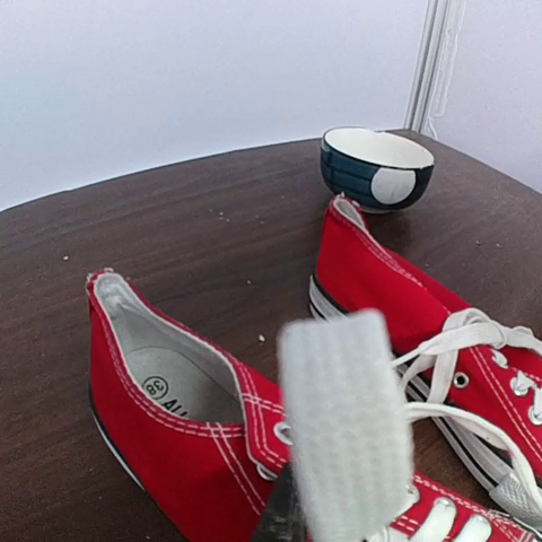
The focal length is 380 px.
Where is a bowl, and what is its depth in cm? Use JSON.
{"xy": [381, 169], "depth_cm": 31.0}
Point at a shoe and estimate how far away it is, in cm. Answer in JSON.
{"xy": [198, 440], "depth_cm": 11.0}
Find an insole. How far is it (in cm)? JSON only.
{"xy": [171, 377], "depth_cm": 14.5}
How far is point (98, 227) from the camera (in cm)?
30.4
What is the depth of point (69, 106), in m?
0.328
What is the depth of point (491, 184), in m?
0.495
